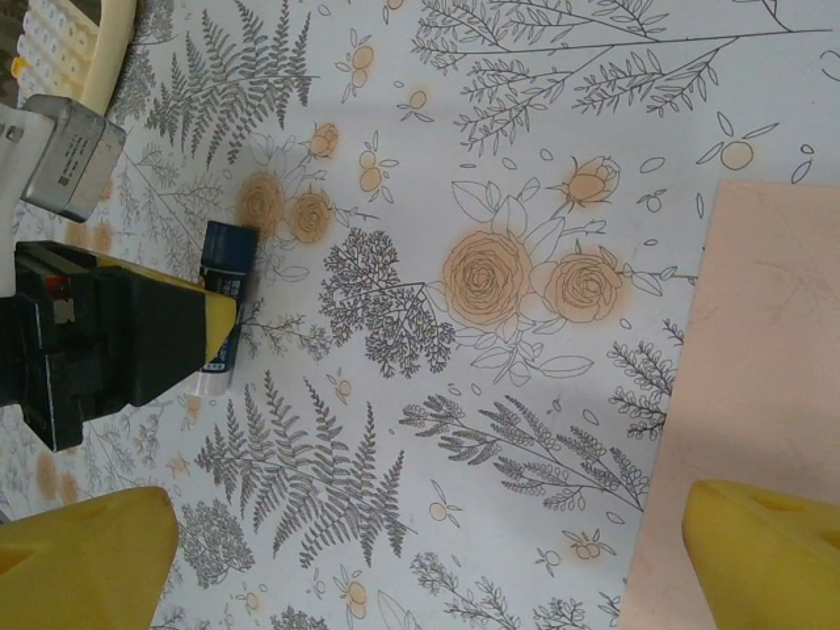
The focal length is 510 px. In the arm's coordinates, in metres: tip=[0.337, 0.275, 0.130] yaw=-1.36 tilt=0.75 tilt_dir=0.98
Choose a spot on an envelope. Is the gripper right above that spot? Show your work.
Envelope: pixel (754, 414)
Going straight down, the gripper lands at: (595, 426)
Gap right in the image: about 0.051 m
Gap up in the image: about 0.008 m
Image right, in the arm's axes = (cos(yaw), sin(yaw)) = (cos(-1.36), sin(-1.36)) = (0.209, -0.978)
Image up, in the arm's axes = (-sin(yaw), cos(yaw)) = (0.978, 0.209)
Move = gap right * image right + gap up * image up = 0.051 * (0.209, -0.978) + 0.008 * (0.978, 0.209) = (0.018, -0.048) m
Target = tip + move = (0.337, 0.275) + (0.018, -0.048) = (0.355, 0.227) m
Length of the move = sqrt(0.018^2 + (-0.048)^2) = 0.051 m
Lined up (within 0.02 m)? 0.051 >= 0.02, so no
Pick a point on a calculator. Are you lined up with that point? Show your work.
Calculator: pixel (74, 42)
Going straight down, the gripper lands at: (595, 426)
Gap right in the image: about -0.339 m
Gap up in the image: about 0.251 m
Image right, in the arm's axes = (cos(yaw), sin(yaw)) = (cos(-1.36), sin(-1.36)) = (0.209, -0.978)
Image up, in the arm's axes = (-sin(yaw), cos(yaw)) = (0.978, 0.209)
Move = gap right * image right + gap up * image up = -0.339 * (0.209, -0.978) + 0.251 * (0.978, 0.209) = (0.175, 0.384) m
Target = tip + move = (0.337, 0.275) + (0.175, 0.384) = (0.512, 0.659) m
Length of the move = sqrt(0.175^2 + 0.384^2) = 0.422 m
Lined up (within 0.02 m)? 0.422 >= 0.02, so no
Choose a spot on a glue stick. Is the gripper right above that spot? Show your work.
Glue stick: pixel (229, 252)
Going straight down, the gripper lands at: (595, 426)
Gap right in the image: about -0.180 m
Gap up in the image: about 0.084 m
Image right, in the arm's axes = (cos(yaw), sin(yaw)) = (cos(-1.36), sin(-1.36)) = (0.209, -0.978)
Image up, in the arm's axes = (-sin(yaw), cos(yaw)) = (0.978, 0.209)
Move = gap right * image right + gap up * image up = -0.180 * (0.209, -0.978) + 0.084 * (0.978, 0.209) = (0.045, 0.194) m
Target = tip + move = (0.337, 0.275) + (0.045, 0.194) = (0.382, 0.469) m
Length of the move = sqrt(0.045^2 + 0.194^2) = 0.199 m
Lined up (within 0.02 m)? 0.199 >= 0.02, so no
